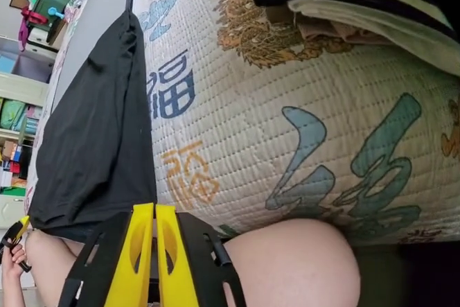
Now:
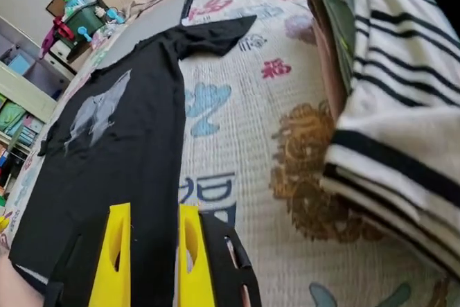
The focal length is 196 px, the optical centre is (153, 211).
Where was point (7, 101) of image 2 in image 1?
[4, 101]
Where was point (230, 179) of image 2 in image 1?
[184, 55]
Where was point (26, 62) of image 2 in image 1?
[10, 60]
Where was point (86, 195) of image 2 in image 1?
[78, 129]
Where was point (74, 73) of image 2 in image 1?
[56, 51]
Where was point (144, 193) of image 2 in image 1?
[118, 101]
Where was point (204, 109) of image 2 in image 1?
[158, 18]
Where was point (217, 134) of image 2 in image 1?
[170, 30]
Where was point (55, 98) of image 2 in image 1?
[48, 81]
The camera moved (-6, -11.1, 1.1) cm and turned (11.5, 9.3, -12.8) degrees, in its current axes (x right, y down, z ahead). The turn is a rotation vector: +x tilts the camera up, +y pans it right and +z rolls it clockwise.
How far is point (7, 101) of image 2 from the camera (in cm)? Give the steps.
In image 1: (4, 101)
Lens distortion: too large to triangulate
Depth ≈ 202.2 cm
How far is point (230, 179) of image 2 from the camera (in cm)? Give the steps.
In image 1: (184, 55)
Lens distortion: too large to triangulate
Depth ≈ 25.2 cm
